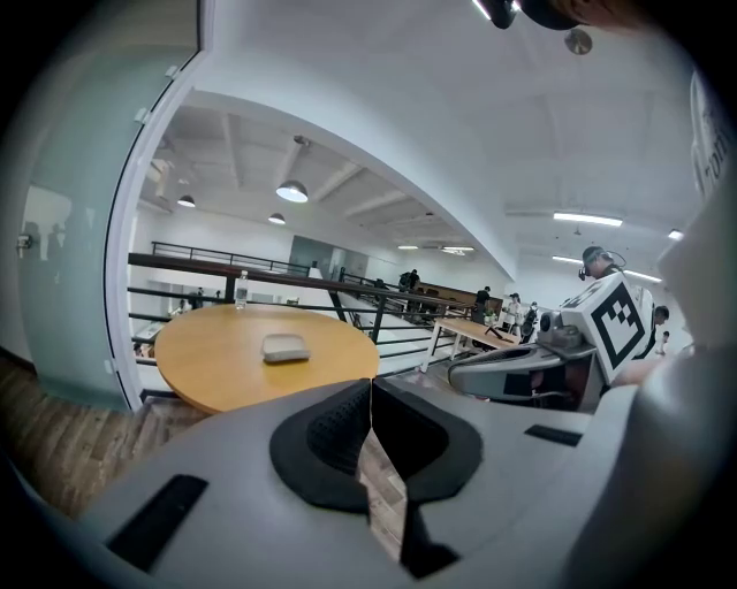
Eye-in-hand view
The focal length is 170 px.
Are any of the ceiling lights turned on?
Yes, several of the ceiling lights are glowing.
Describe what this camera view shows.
A gripper with black fingers is in the foreground of a bright indoor space with white walls and ceilings. Ahead of it is a wooden table holding a small pale object and a bottle, next to a dark railing. To the right are another device with a black-and-white marker, a second table and several people.
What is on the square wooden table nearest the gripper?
That table is round, not square; it holds a small pale object and a bottle.
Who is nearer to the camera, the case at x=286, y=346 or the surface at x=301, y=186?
The case at x=286, y=346.
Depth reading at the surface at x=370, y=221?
Approximately 6.47 m.
